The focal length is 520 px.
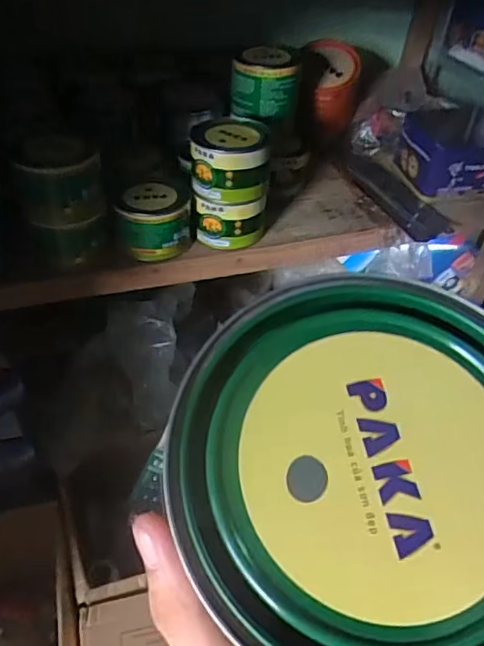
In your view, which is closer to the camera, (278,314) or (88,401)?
(278,314)

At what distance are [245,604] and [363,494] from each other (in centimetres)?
3.8

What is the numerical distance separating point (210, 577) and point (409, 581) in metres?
0.04

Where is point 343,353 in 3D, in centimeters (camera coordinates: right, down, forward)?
(2.8, 0.8, 14.4)

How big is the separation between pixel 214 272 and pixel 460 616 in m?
0.63

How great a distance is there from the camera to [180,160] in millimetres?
757

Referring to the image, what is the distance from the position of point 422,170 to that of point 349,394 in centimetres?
76.8

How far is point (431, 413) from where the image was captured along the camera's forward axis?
0.14 meters

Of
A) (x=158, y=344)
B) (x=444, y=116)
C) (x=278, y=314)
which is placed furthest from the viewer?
(x=444, y=116)

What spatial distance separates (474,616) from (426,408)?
0.05 meters

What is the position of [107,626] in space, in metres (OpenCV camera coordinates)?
(-0.175, 0.394, 0.672)

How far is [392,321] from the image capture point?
0.15m

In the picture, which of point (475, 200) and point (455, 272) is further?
point (455, 272)

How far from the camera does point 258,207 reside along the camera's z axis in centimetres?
68.8

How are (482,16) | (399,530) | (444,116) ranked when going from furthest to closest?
(482,16)
(444,116)
(399,530)

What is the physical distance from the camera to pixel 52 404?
0.83m

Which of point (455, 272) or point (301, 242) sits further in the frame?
point (455, 272)

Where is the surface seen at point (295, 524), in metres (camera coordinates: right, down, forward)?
(0.013, 0.048, 0.124)

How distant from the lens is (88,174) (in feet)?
1.94

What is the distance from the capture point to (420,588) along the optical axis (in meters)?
0.12

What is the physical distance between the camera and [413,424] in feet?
0.45

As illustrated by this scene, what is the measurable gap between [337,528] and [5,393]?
2.527ft

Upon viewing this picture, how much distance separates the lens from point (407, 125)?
2.883ft
